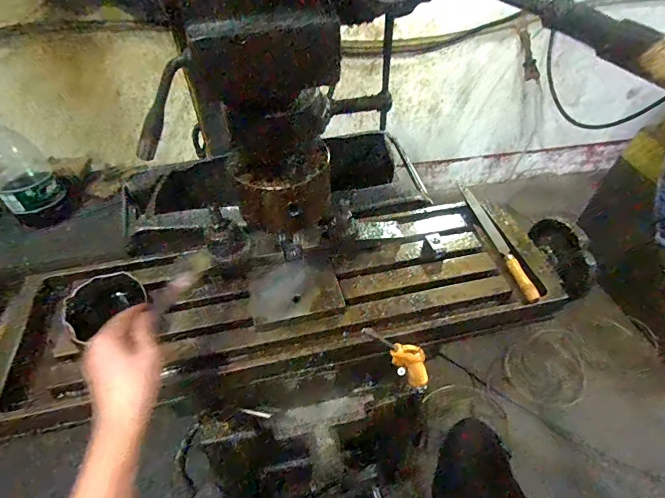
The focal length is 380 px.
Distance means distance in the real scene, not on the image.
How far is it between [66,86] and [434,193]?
1.767 m

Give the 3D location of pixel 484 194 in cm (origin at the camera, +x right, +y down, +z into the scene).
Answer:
(89.5, -31.8, 224.6)

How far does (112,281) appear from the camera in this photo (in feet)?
1.880

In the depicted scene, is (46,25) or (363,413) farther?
(46,25)

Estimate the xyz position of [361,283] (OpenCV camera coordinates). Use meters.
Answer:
(0.046, 0.053, 0.584)

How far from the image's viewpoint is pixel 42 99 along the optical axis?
57.40 inches

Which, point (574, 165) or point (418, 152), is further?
point (574, 165)

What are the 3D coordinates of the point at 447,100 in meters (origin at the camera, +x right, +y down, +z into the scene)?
(0.537, -0.690, 1.787)

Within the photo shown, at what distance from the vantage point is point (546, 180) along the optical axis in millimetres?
2320

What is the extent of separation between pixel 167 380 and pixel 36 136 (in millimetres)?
1523

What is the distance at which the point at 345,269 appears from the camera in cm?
58.9

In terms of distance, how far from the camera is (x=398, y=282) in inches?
23.27

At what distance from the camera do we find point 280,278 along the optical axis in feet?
1.845

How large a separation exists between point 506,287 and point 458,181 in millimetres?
1681

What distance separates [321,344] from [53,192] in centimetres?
127.9

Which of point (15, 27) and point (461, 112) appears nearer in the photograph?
point (15, 27)

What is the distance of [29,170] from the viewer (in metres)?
1.268

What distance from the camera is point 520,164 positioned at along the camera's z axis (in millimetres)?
2206

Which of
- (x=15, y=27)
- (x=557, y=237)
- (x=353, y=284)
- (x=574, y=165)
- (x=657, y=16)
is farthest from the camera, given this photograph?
(x=574, y=165)

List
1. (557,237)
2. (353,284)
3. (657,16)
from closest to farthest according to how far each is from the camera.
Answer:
1. (353,284)
2. (557,237)
3. (657,16)

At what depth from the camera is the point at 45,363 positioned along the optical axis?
1.749 ft

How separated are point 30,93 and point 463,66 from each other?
174.0 centimetres

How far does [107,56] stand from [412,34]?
1.187m
